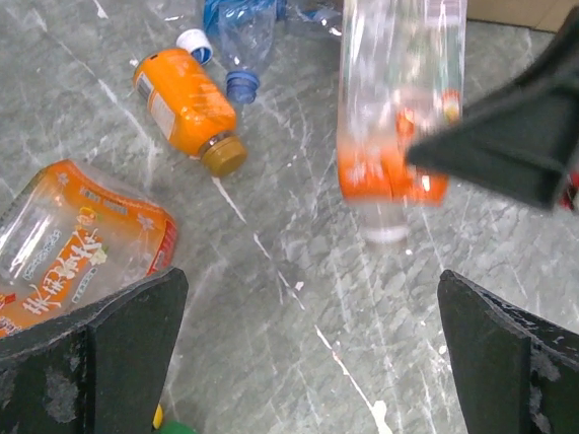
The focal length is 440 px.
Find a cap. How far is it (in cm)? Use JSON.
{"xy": [223, 157], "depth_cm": 38.5}
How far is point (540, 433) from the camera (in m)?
0.077
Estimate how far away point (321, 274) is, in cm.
40.1
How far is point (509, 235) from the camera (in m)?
0.451
